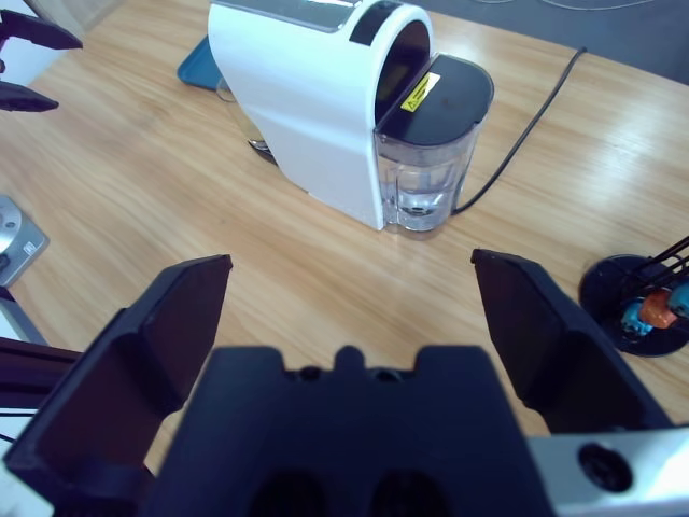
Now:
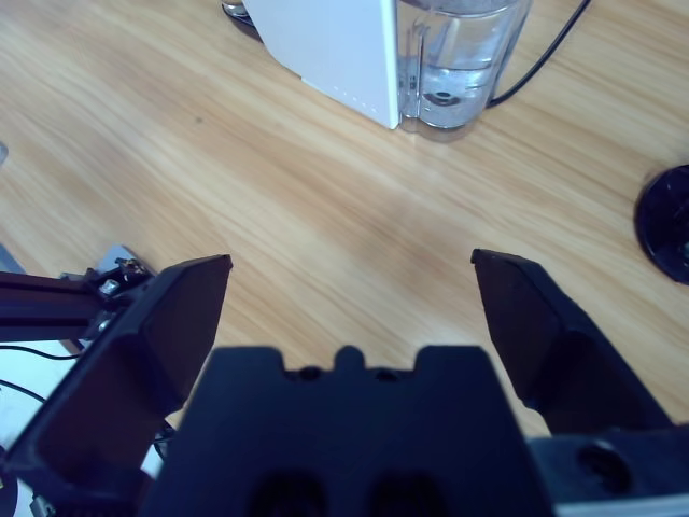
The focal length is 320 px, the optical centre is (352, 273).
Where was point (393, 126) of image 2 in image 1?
[380, 228]
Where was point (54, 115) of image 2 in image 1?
[97, 214]
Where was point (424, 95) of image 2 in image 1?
[402, 208]
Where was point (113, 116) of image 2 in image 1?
[150, 217]
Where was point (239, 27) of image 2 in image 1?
[260, 155]
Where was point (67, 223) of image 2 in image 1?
[97, 304]
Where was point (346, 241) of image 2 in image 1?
[342, 320]
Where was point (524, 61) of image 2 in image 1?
[478, 181]
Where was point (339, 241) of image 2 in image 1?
[336, 320]
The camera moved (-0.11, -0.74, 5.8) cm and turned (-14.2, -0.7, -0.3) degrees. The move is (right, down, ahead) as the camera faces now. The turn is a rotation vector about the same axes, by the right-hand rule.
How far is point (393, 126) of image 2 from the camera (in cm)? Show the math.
In image 1: (380, 228)
Lens distortion: small
With the camera's turn undone = (380, 228) rotated by (14.2, 0.7, 0.3) degrees = (387, 142)
Shift in y = 142 - 126 = 16 px
Pixels from centre = 142 - 273 = -131 px
Depth = (focal length * move down - pixels from centre * move ahead) / shift = (320 * (-0.74) - (-131) * 5.8) / 16 = (-236.8 - (-759.8)) / 16 = 523 / 16 = 32.7 cm
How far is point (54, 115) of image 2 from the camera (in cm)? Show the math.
In image 1: (97, 214)
Lens distortion: too large to triangulate
Depth: about 41.5 cm
